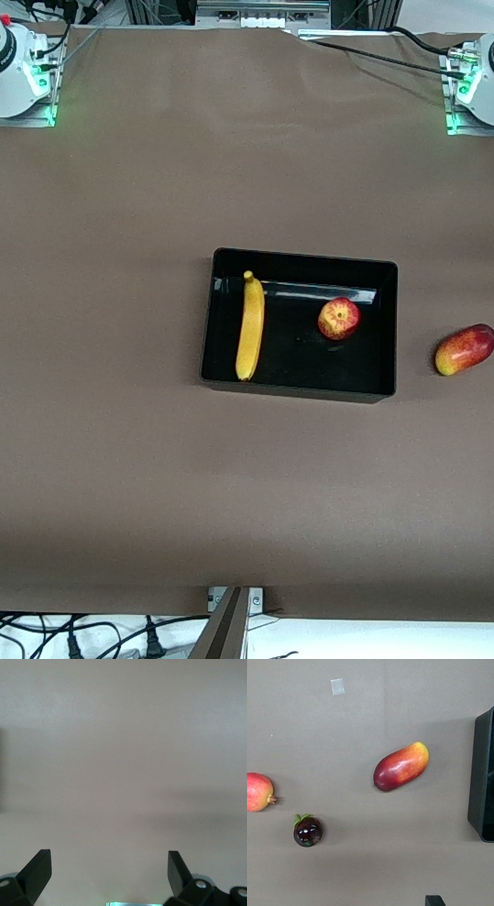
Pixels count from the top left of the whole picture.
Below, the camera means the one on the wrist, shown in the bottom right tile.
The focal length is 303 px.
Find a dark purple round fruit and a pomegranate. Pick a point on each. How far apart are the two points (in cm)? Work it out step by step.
Dark purple round fruit: at (307, 830), depth: about 58.7 cm
Pomegranate: at (252, 791), depth: about 56.9 cm
Difference in the image plane: about 12.7 cm
Depth difference = 58.7 - 56.9 = 1.8 cm
Total distance = sqrt(difference in the image plane^2 + depth difference^2) = sqrt(12.7^2 + 1.8^2) = 12.8 cm
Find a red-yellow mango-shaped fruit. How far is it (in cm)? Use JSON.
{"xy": [401, 765], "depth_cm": 56.3}
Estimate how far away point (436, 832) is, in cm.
63.6
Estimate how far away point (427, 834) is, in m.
0.637
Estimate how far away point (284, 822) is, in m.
0.644
